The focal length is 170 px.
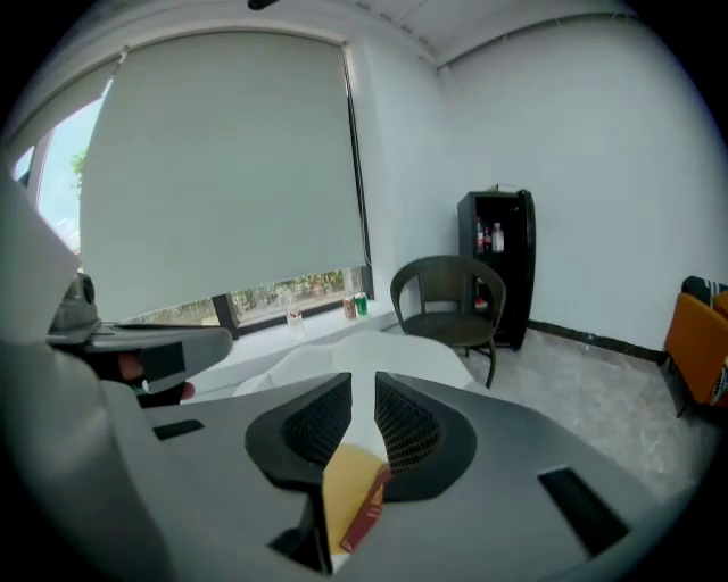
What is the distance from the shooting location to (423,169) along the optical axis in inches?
40.12

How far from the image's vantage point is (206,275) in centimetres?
67.2

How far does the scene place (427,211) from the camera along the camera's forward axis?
3.581ft

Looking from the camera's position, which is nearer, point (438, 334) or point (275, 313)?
point (438, 334)

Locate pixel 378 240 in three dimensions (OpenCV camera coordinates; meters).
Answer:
(0.094, -0.314, 1.065)

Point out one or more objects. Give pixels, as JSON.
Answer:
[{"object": "book", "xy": [364, 514]}, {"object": "cushion", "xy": [345, 489]}]

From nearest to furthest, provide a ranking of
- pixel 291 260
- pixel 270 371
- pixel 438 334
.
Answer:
pixel 270 371 < pixel 438 334 < pixel 291 260

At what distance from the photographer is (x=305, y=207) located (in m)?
0.90

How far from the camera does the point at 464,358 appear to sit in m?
1.03

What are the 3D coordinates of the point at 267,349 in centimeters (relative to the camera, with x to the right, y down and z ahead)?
(-42.9, 27.0, 69.1)

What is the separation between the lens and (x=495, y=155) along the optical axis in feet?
3.39

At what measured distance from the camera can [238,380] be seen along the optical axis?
0.58 meters

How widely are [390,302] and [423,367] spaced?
0.67m

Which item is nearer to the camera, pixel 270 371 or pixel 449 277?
pixel 270 371

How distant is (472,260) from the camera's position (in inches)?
32.77

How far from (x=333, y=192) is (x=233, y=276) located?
75.4 cm

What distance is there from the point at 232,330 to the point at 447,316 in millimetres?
1154

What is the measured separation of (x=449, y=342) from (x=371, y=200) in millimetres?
924
